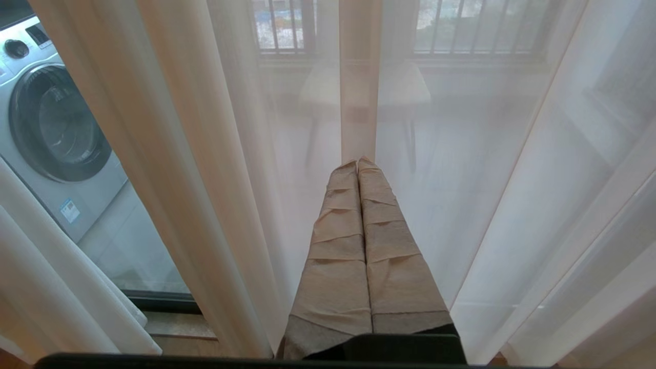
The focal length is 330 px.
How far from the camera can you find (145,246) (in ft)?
3.950

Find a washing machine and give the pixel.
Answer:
(50, 127)
